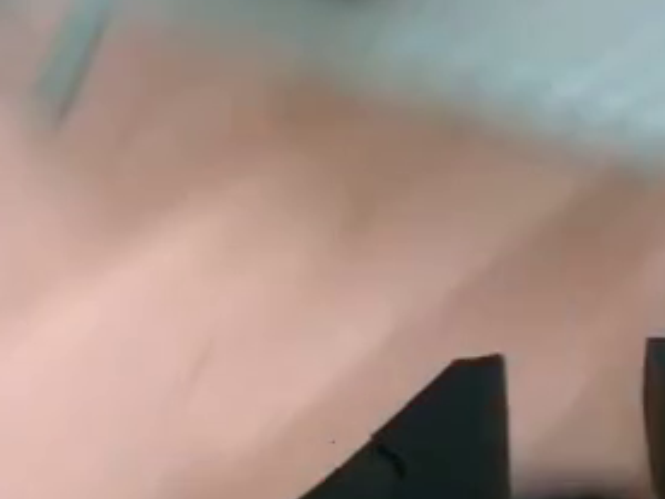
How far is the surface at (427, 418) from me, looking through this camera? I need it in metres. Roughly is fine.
0.08
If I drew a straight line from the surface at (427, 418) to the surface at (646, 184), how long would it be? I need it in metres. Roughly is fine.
0.34
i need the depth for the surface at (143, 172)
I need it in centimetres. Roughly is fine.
35
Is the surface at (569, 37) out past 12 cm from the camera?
Yes
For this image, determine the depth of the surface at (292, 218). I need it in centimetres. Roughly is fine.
35
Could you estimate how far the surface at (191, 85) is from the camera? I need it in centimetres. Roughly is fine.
36
